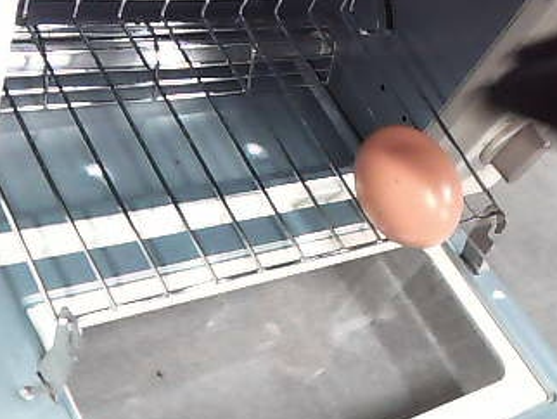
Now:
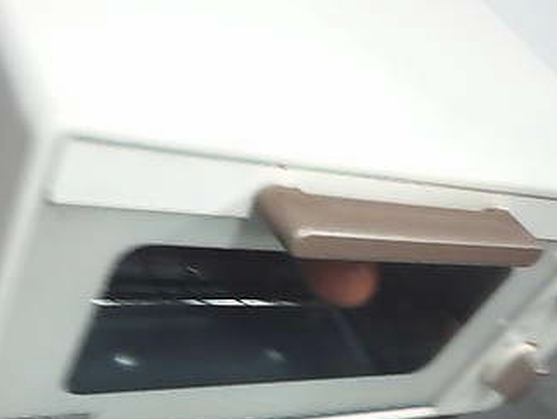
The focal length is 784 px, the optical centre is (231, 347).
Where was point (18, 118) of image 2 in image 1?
out of view
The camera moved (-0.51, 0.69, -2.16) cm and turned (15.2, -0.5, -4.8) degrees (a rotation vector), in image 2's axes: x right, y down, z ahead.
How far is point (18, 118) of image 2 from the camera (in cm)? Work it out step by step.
Match in image 1: out of view, so can't triangulate
Depth ≈ 23.1 cm
